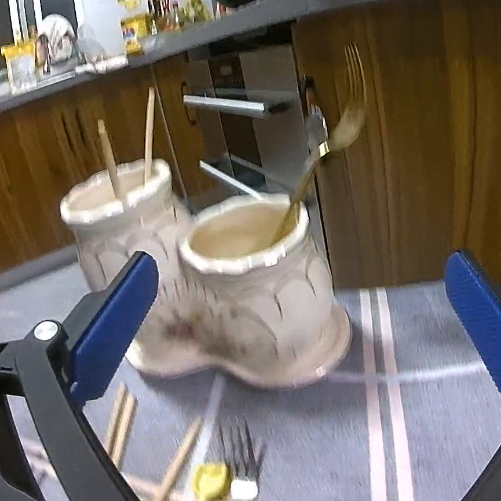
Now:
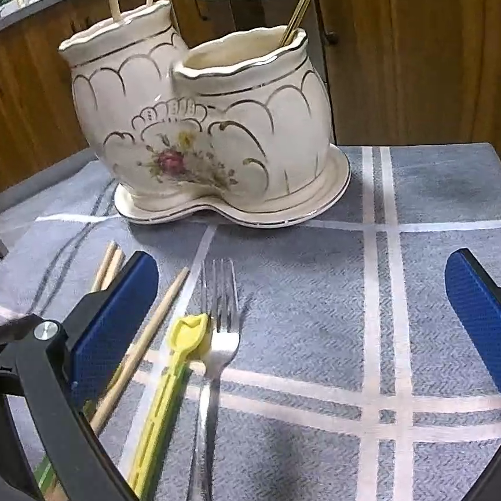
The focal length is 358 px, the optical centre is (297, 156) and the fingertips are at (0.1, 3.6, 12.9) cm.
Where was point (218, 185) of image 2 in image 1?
[228, 351]
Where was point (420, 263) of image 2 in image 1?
[418, 410]
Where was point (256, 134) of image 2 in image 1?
[265, 319]
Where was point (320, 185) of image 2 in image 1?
[324, 345]
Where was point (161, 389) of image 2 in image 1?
out of view
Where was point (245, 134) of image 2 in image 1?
[255, 321]
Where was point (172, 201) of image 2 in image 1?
[181, 356]
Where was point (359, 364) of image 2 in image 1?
out of view
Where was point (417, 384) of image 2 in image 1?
out of view
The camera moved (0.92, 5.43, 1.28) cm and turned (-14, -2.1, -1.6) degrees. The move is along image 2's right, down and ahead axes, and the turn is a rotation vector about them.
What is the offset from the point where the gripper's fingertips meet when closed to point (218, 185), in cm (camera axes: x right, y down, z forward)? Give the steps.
In image 1: (228, 351)
Lens distortion: too large to triangulate
Estimated depth ≈ 21.9 cm
Right of the camera = (x − centre x) × depth / focal length = (218 − 297) × 21.9 / 358 = -4.8 cm
Down from the camera = (y − centre y) × depth / focal length = (185 − 156) × 21.9 / 358 = 1.8 cm
From the fingertips = (right, down, depth) − fingertips = (-4.8, 1.8, 21.9) − (0.1, 3.6, 12.9) = (-4.9, -1.8, 9.0) cm
Is that point where the fingertips would close? no
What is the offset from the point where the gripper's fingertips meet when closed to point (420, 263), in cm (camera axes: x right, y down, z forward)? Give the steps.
In image 1: (418, 410)
Lens distortion: too large to triangulate
Estimated depth ≈ 19.5 cm
Right of the camera ≈ 7.2 cm
Down from the camera ≈ 6.3 cm
From the fingertips = (right, down, depth) − fingertips = (7.2, 6.3, 19.5) − (0.1, 3.6, 12.9) = (7.1, 2.7, 6.6) cm
Is that point where the fingertips would close? no
